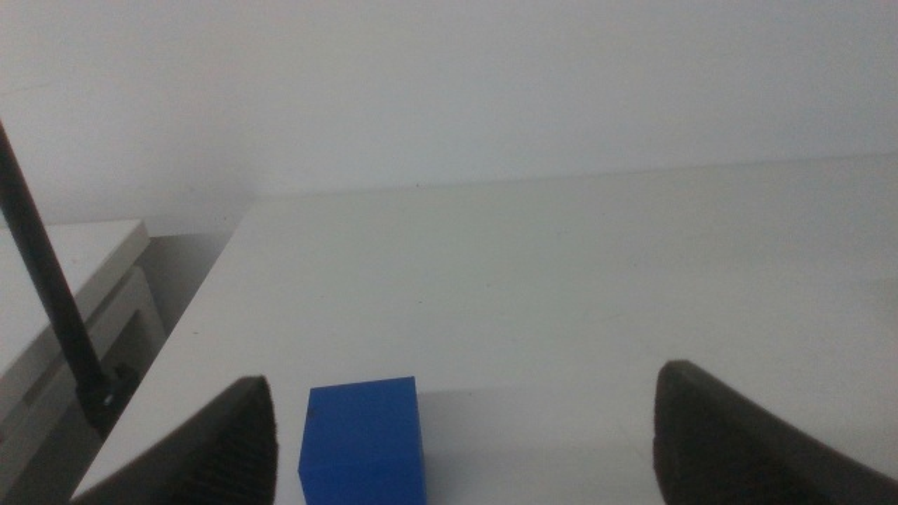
Prompt: If y counts upward from the bottom of the image, does min(y of the thin dark rod at column 20, row 209, y of the blue cube at column 359, row 455) equal the y of the thin dark rod at column 20, row 209?
Response: no

Prompt: Suppose someone insists the blue cube at column 359, row 455 is not farther from the camera than the thin dark rod at column 20, row 209. Are they right or wrong?
Response: right

Prompt: For an observer way out past the thin dark rod at column 20, row 209 and the blue cube at column 359, row 455, facing the camera, which would be the background object, the blue cube at column 359, row 455 or the thin dark rod at column 20, row 209?
Response: the blue cube

Prompt: If the photo is flipped horizontally, on which side of the thin dark rod at column 20, row 209 would the blue cube at column 359, row 455 appear: right or left?
Response: left

Prompt: If a detector's box for the blue cube at column 359, row 455 landed squarely on the thin dark rod at column 20, row 209, is the box displaced to the right or left of where it belongs?
Response: left

